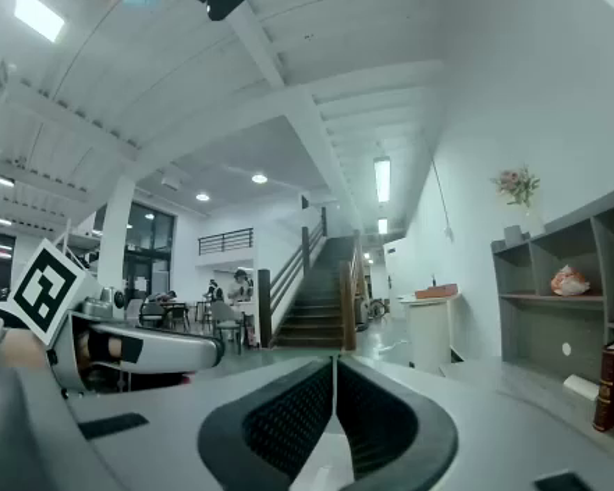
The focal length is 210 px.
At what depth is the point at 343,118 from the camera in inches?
81.82

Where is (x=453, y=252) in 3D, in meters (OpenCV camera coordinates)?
(1.436, 0.064, 1.763)

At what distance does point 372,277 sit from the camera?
469.0cm

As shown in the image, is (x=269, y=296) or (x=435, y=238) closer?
(x=435, y=238)

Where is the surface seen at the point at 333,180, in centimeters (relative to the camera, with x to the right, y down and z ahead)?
(37.4, -96.5, 298.9)

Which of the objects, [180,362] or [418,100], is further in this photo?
[418,100]

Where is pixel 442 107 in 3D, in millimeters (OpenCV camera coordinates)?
(1126, -1220, 1397)

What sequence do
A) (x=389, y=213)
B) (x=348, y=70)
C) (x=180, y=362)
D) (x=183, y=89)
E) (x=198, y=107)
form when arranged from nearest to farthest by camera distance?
(x=180, y=362), (x=348, y=70), (x=183, y=89), (x=198, y=107), (x=389, y=213)

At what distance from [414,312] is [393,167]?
7.792ft

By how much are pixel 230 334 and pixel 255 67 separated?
154.38 inches

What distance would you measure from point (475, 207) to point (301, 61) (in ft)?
5.80

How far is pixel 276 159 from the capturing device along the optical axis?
3171 millimetres

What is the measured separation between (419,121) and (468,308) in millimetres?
2066

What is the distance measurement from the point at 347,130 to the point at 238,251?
133.98 inches

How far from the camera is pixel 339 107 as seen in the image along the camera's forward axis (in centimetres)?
192.8

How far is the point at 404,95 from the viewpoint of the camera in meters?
1.67

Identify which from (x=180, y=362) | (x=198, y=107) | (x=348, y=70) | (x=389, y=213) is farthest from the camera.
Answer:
(x=389, y=213)

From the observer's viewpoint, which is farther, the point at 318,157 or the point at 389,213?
the point at 389,213

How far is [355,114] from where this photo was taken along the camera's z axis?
2.00 meters

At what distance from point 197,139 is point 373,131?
1.96 m

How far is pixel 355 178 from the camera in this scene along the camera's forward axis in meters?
3.34

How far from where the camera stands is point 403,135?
2.26m

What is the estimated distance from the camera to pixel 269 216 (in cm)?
455.5
